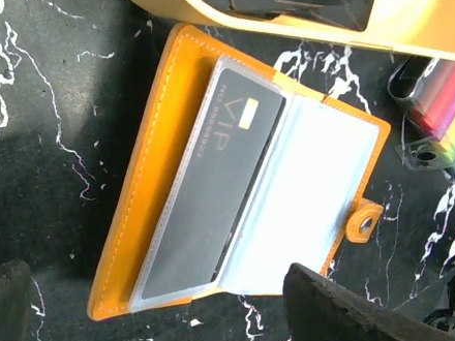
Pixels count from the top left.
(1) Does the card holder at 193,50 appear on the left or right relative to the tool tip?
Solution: Right, I think.
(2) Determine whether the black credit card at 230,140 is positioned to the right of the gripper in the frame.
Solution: yep
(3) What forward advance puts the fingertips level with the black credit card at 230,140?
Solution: It's 1.6 in.
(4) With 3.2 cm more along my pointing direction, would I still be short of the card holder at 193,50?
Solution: yep
